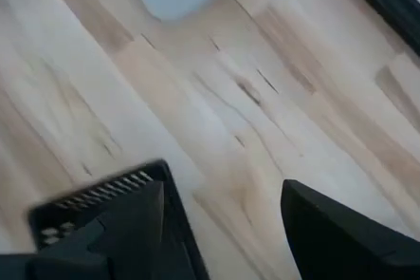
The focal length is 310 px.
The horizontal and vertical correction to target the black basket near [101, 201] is 3.6 in left and 3.3 in down.
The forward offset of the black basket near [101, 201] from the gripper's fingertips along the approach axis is 5.0 in.
